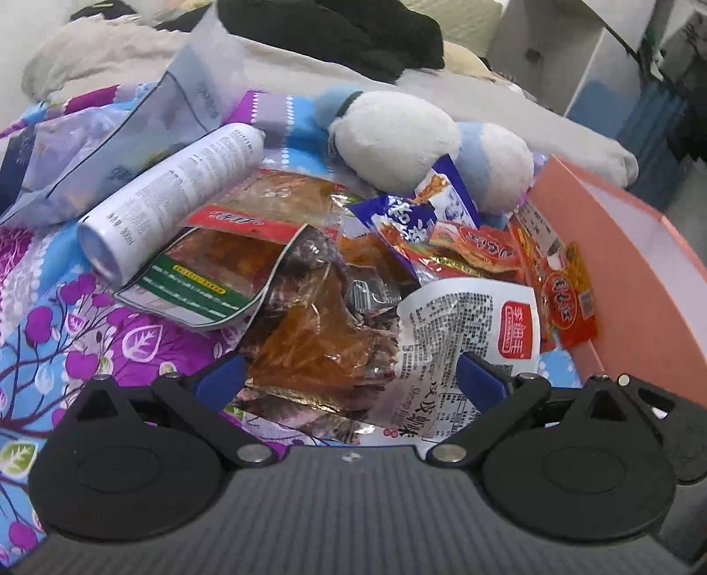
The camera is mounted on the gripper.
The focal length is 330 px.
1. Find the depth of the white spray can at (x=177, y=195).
218 millimeters
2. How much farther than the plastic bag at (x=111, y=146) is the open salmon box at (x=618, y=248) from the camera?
30 millimeters
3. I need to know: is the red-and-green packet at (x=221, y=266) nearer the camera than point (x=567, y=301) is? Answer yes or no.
yes
